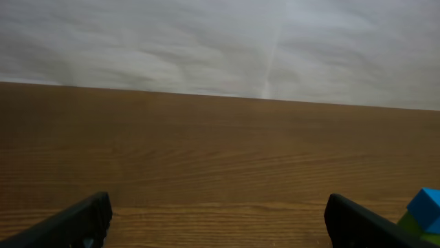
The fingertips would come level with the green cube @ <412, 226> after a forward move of 0.082 metres.
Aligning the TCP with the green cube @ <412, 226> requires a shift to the right.
